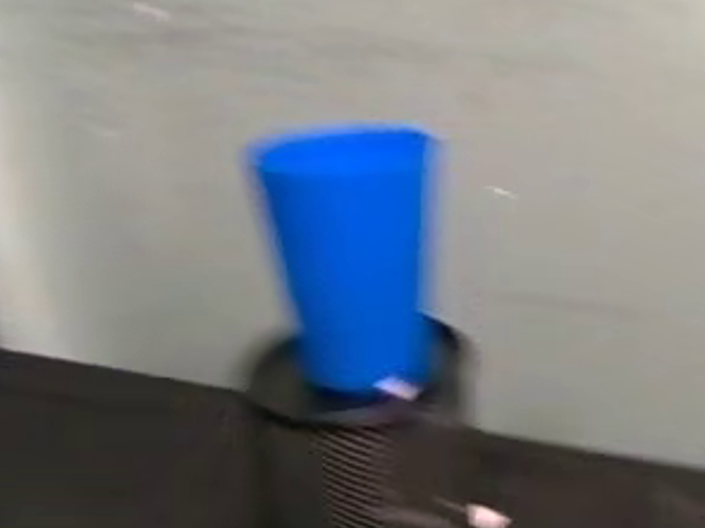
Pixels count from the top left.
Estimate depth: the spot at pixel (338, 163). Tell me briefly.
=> It's 33.9 centimetres away.
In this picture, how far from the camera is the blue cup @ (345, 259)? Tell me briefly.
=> Its depth is about 30.4 centimetres.
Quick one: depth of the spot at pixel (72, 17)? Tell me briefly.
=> Estimated at 89.3 centimetres.
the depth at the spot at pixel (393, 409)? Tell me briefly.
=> I'd say 31.1 centimetres.
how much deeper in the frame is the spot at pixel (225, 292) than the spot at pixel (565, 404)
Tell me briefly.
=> 15.6 centimetres behind.
